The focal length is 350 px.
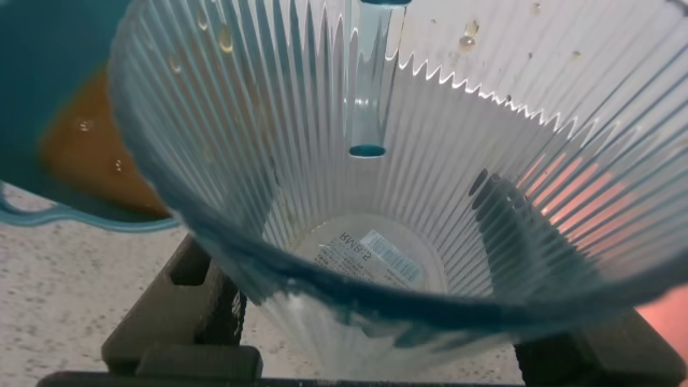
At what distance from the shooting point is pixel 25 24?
24.8cm

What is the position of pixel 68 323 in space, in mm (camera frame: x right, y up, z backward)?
(-195, -90, -247)

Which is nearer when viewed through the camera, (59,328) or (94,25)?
(59,328)

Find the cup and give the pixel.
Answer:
(366, 258)

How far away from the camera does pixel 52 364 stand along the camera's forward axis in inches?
9.29

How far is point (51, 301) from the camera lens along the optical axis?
24.9cm

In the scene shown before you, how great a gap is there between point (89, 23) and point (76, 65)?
0.117 ft

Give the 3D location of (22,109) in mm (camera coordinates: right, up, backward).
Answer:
(-237, 66, -257)

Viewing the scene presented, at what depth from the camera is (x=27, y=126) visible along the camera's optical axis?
26.1cm

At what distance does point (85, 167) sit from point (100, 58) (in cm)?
9.9

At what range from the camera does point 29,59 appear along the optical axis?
255mm

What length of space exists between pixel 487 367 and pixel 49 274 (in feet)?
1.122

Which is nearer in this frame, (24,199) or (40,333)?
(40,333)

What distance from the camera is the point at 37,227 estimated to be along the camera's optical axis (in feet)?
0.866

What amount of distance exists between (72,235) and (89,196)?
0.034m

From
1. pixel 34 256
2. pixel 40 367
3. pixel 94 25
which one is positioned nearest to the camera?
pixel 40 367

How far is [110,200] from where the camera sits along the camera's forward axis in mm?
269

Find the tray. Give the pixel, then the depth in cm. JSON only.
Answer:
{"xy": [43, 65], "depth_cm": 26.4}

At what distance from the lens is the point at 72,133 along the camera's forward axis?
0.933 ft
